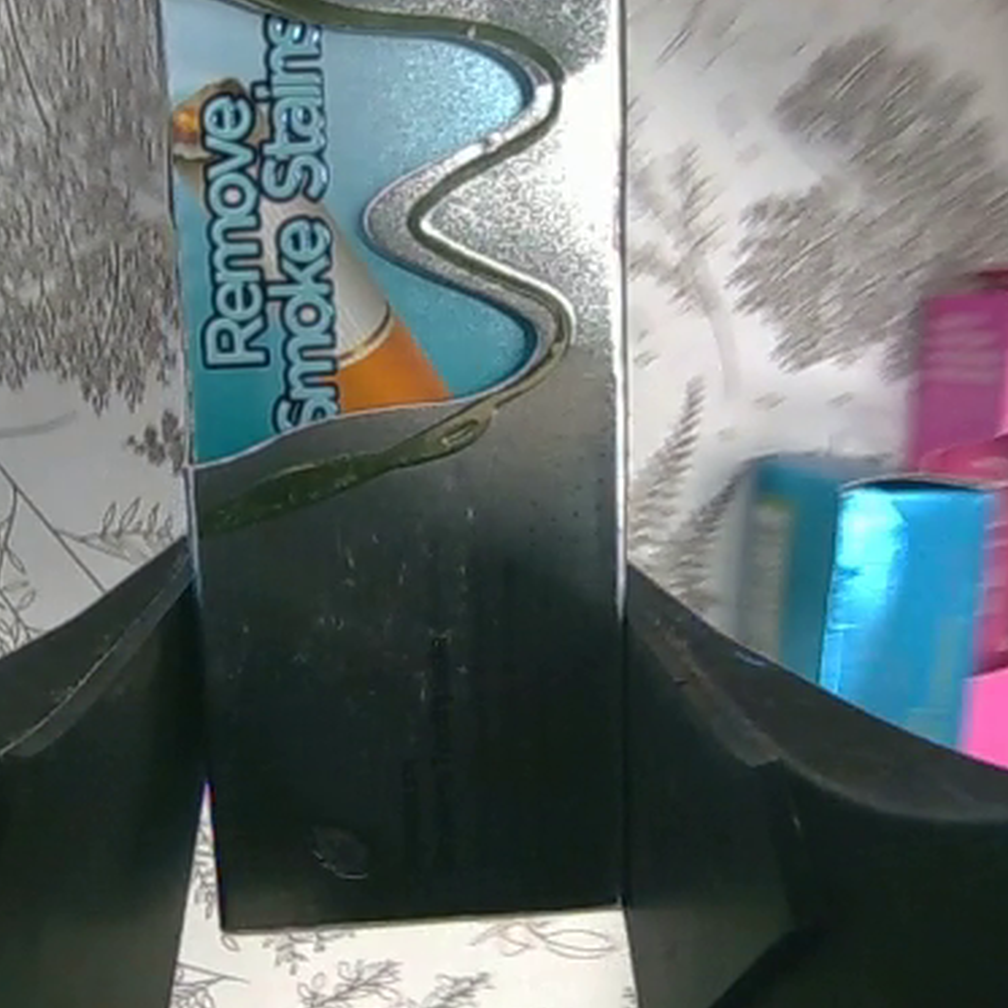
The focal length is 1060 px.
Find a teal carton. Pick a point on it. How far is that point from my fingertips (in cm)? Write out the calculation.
Where the fingertips would meet: at (401, 573), depth ≈ 14.9 cm
Teal carton: at (860, 585), depth ≈ 24.3 cm
Forward = object depth - fingertip depth = 24.3 - 14.9 = 9.4 cm
Right of the fingertips ≈ 10.5 cm
Down from the fingertips ≈ 1.4 cm
Straight-line distance = sqrt(forward^2 + right^2 + down^2) = sqrt(9.4^2 + 10.5^2 + 1.4^2) = 14.2 cm
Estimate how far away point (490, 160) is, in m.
0.111
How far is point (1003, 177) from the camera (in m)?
0.287
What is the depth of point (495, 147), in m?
0.111
